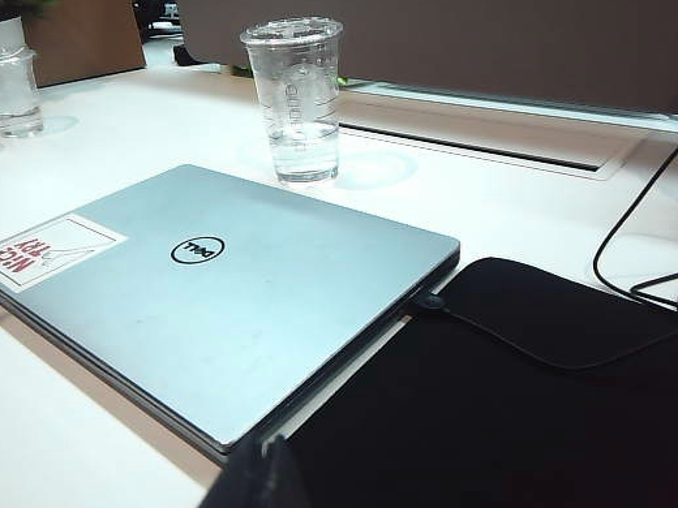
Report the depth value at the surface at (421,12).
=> 735 mm
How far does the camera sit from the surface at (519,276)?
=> 401 mm
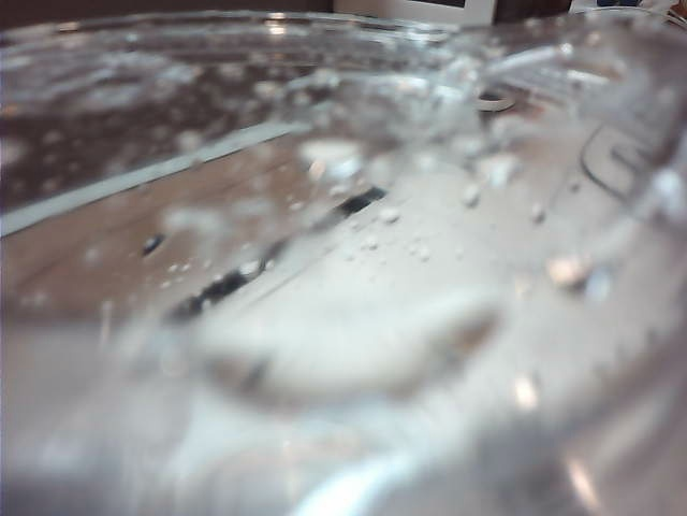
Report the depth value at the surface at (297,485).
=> 173 mm
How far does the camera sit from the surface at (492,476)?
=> 178 mm
